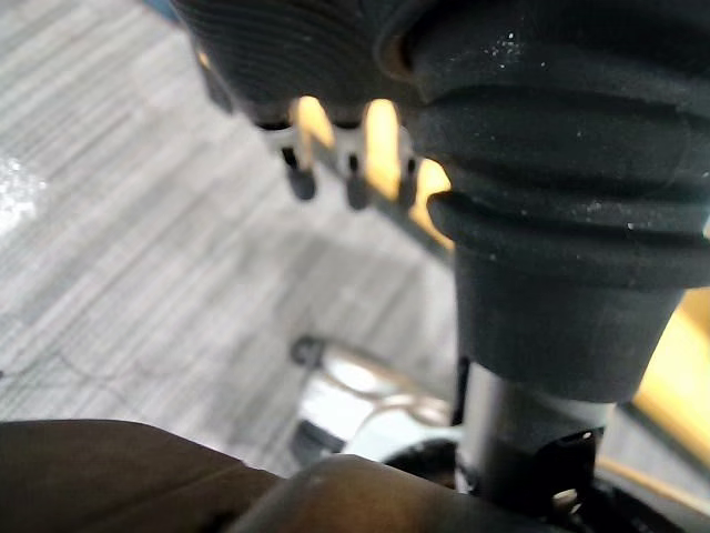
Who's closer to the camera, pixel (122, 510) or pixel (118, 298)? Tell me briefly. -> Pixel (122, 510) is closer to the camera.
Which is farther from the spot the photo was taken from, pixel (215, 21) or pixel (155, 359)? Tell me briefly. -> Pixel (155, 359) sits farther back.
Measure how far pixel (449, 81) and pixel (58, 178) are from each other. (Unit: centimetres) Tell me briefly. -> It comes to 66.6cm.
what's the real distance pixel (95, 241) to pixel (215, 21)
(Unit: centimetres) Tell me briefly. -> It's about 57.3cm.
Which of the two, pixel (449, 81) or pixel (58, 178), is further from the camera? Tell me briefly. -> Looks like pixel (58, 178).
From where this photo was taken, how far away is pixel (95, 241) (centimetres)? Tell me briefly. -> 50.8cm.
